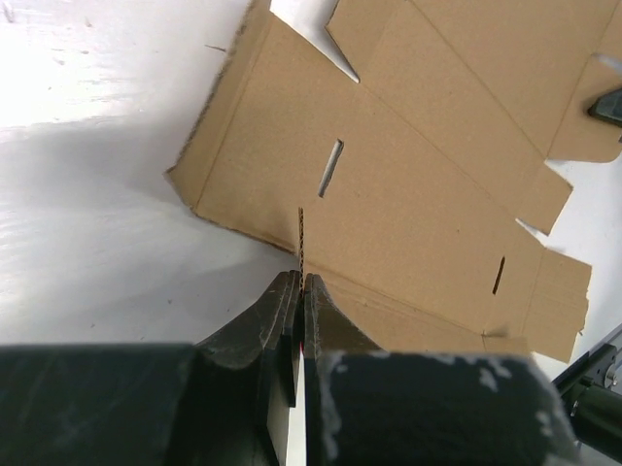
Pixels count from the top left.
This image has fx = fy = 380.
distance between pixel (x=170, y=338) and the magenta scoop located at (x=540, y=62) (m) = Not found.
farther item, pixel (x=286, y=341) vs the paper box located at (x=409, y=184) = paper box located at (x=409, y=184)
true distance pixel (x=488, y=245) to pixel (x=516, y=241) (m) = 0.039
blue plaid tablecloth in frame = N.
